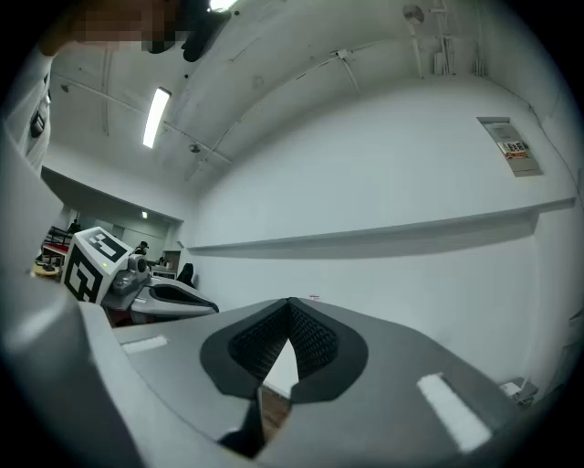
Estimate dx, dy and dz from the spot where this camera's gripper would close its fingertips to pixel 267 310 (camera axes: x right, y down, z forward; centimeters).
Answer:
(-0.9, 0.0, -1.9)

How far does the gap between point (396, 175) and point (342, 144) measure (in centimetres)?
52.7

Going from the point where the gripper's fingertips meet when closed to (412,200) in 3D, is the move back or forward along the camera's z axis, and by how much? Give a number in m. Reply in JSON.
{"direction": "forward", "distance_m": 0.471}

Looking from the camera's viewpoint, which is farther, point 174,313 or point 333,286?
point 333,286

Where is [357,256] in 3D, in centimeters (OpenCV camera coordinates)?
(43.3, 15.5, 84.5)

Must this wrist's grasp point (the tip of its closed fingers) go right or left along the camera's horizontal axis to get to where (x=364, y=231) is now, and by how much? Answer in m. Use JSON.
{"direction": "right", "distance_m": 0.423}

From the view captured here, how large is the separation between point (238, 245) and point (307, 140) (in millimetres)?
1463

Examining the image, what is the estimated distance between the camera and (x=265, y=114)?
165.6 cm

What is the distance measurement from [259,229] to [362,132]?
1260mm

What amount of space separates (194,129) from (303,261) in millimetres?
3075

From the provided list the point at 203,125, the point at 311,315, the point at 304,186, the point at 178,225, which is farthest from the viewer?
the point at 178,225

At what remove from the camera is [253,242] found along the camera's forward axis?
1413mm

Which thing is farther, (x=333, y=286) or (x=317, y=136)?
(x=317, y=136)

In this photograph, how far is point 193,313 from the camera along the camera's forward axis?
5.47 inches

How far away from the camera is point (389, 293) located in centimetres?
66.4

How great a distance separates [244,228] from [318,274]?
3.297 feet

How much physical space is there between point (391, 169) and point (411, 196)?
225 millimetres

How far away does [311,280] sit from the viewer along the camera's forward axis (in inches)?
40.27

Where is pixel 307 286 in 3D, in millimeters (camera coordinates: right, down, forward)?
(131, 421, 1032)

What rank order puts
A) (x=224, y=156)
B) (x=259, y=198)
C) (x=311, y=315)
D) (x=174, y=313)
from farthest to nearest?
1. (x=224, y=156)
2. (x=259, y=198)
3. (x=174, y=313)
4. (x=311, y=315)

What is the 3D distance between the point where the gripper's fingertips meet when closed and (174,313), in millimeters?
141

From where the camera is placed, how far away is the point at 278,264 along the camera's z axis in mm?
1282

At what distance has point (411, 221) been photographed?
1.839 feet

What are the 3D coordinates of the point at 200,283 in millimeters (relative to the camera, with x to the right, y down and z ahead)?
(-2013, 1130, 2627)

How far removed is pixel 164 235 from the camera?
431.4 cm

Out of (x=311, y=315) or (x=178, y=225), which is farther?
(x=178, y=225)

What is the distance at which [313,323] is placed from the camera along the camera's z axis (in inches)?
3.03
